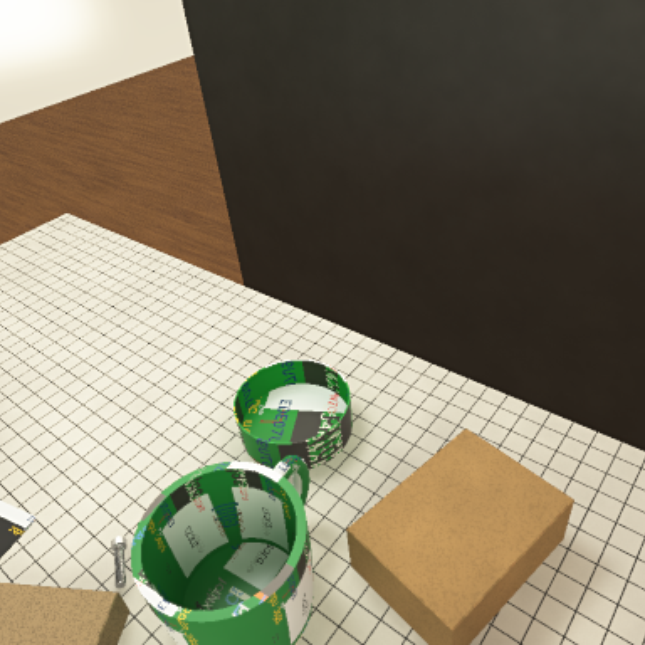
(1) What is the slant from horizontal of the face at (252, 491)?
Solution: 88 deg
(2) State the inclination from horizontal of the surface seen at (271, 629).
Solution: 87 deg
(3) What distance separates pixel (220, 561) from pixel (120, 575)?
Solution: 2 inches
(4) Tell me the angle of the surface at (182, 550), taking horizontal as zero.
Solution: 85 deg
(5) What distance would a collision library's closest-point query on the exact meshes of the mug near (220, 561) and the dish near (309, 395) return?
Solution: 1 inch
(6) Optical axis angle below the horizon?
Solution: 38 deg
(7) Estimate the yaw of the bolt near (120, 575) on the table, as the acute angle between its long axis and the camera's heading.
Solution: 13 deg
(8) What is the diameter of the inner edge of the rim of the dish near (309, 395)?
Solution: 3 inches
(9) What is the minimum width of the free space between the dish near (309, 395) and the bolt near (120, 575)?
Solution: 4 inches
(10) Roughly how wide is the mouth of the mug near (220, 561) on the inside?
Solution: 3 inches
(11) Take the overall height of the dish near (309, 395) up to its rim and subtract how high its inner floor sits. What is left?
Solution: 1 inch
